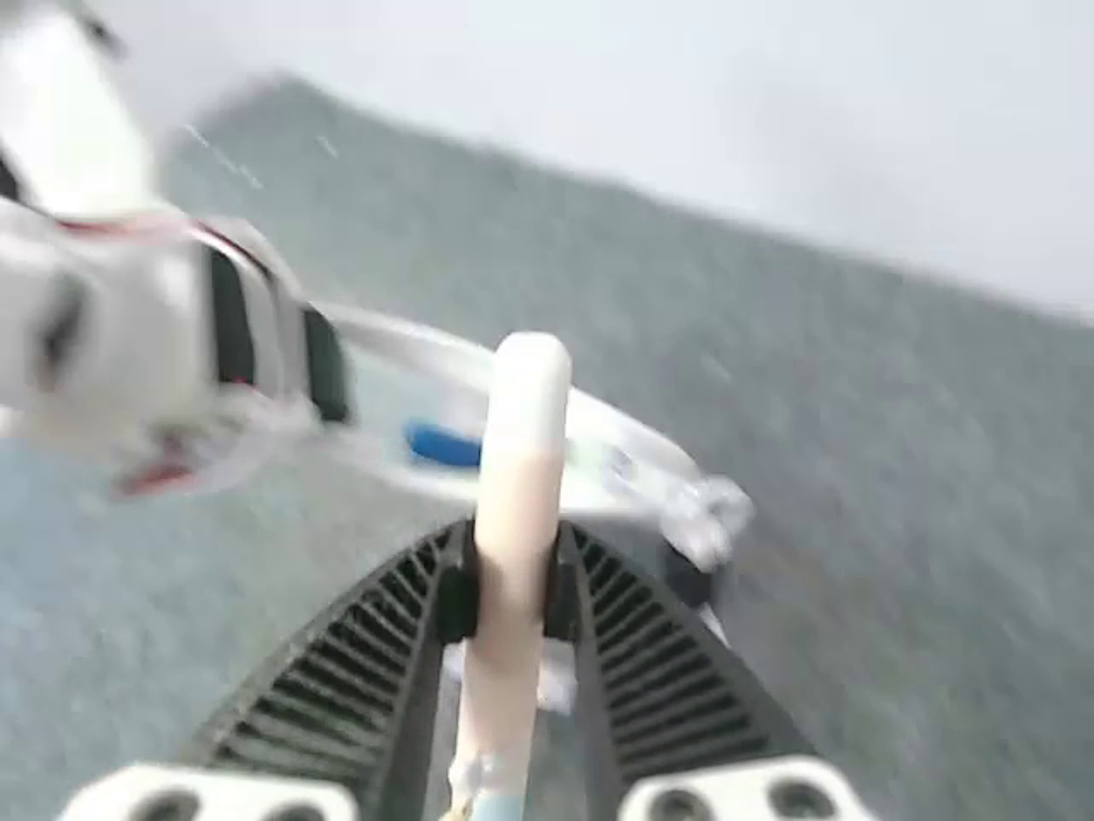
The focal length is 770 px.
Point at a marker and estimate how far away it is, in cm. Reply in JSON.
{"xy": [515, 464], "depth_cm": 12.2}
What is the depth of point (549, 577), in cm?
13.1
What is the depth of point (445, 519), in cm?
44.1
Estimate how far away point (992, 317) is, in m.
0.48
